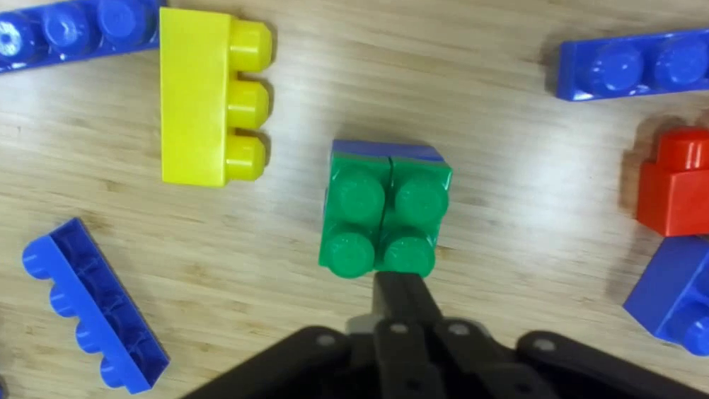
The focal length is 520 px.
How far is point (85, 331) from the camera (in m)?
0.36
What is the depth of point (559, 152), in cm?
32.2
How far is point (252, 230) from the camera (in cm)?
35.4
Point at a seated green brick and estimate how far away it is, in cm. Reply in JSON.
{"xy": [359, 172], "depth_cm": 25.9}
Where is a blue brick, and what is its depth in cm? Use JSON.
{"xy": [61, 257], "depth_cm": 32.9}
